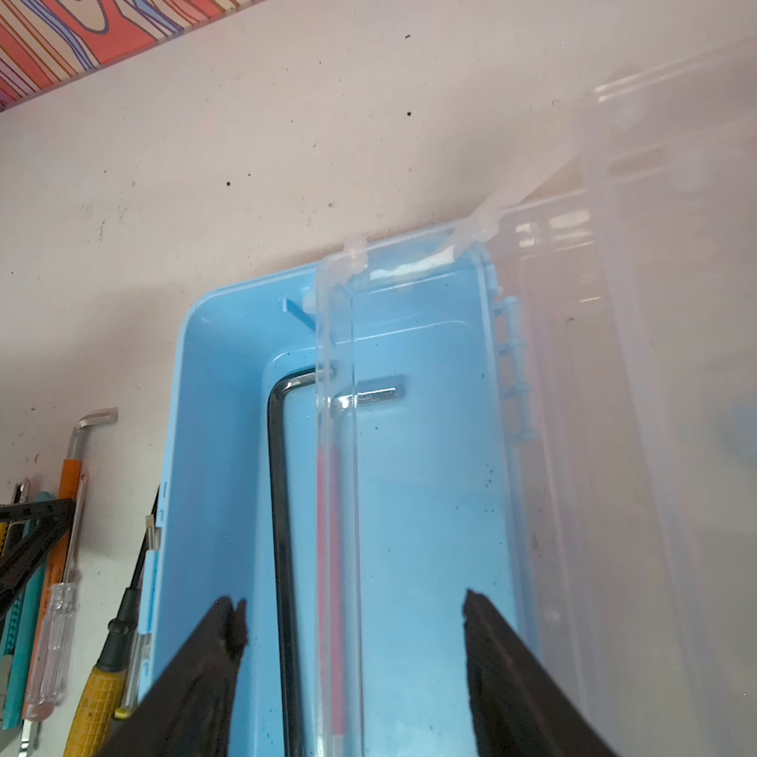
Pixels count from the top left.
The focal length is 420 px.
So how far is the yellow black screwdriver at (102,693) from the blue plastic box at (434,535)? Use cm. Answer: 21.5
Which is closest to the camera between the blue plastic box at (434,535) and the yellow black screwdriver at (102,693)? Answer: blue plastic box
